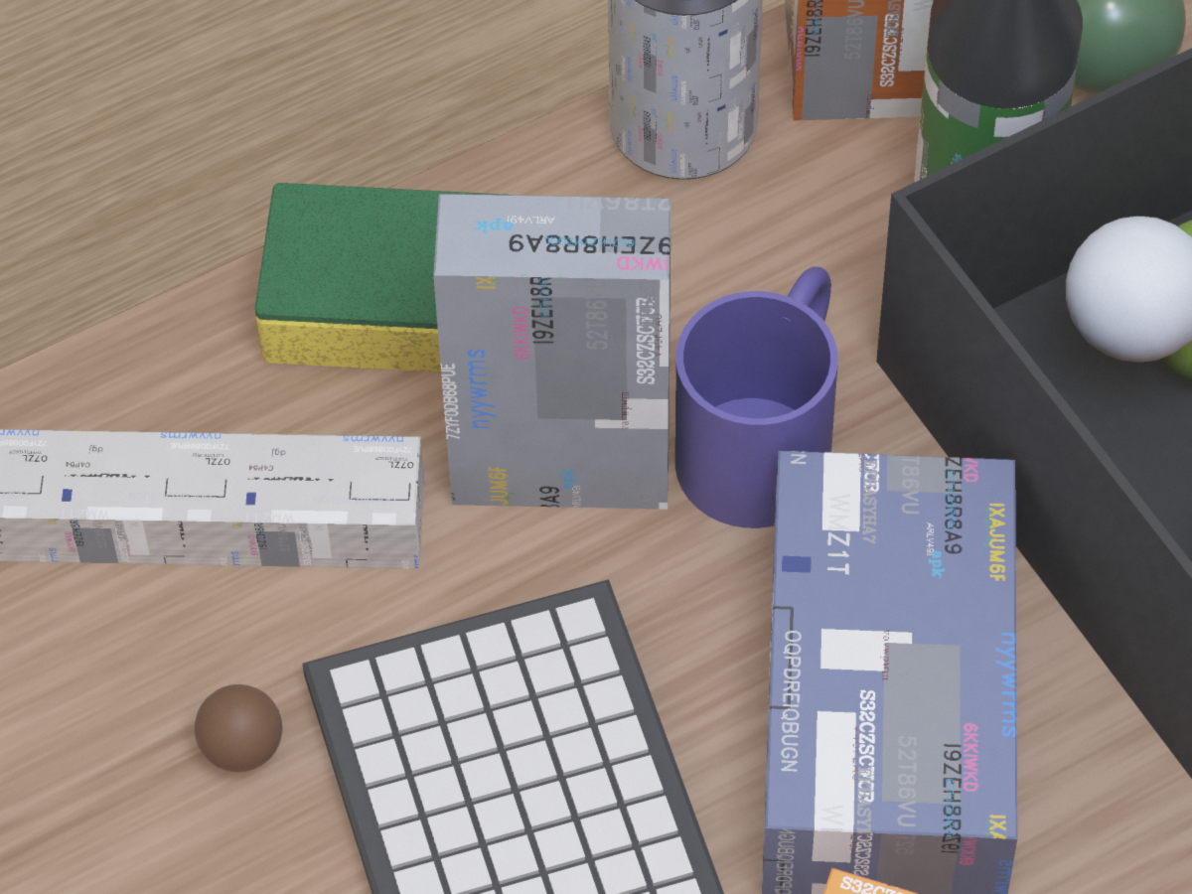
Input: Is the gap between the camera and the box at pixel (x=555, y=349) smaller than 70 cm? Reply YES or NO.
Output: NO
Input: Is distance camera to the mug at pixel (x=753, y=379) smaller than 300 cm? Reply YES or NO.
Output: YES
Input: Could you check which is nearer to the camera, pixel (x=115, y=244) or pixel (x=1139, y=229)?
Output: Pixel (x=1139, y=229)
